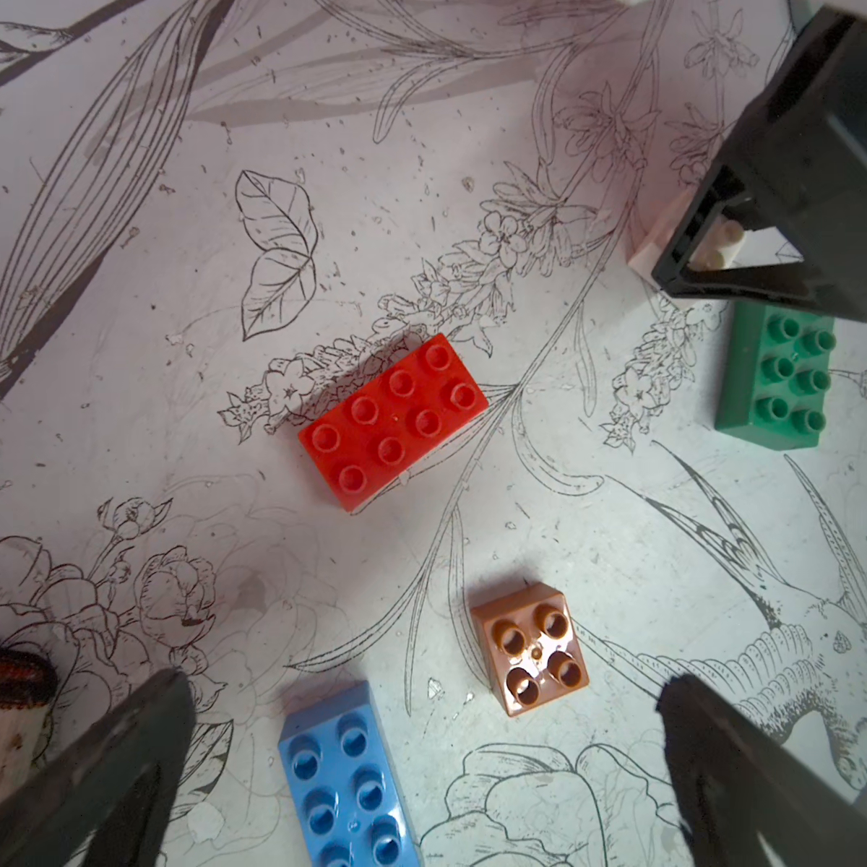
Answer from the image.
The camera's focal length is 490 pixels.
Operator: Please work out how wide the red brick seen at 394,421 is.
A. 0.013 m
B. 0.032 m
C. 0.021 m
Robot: B.
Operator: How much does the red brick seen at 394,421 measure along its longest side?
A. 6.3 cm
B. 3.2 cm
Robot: A.
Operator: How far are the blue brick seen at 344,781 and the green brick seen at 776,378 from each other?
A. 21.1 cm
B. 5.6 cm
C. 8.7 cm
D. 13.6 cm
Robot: A.
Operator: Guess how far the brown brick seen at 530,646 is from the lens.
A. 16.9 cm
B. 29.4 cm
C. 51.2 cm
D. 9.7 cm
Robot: A.
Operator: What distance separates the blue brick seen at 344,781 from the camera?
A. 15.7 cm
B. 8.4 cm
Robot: A.
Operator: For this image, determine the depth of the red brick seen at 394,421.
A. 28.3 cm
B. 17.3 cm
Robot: B.
